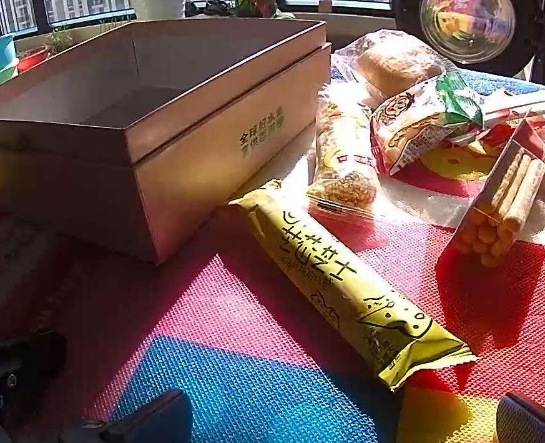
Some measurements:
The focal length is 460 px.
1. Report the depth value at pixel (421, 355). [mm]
142mm
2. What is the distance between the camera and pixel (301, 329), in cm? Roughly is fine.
18cm
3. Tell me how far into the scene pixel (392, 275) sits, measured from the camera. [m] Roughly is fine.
0.20m
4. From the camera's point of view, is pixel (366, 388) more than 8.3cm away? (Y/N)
Y
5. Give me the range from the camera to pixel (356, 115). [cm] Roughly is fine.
27cm
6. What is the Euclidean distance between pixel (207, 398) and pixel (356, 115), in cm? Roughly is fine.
19cm
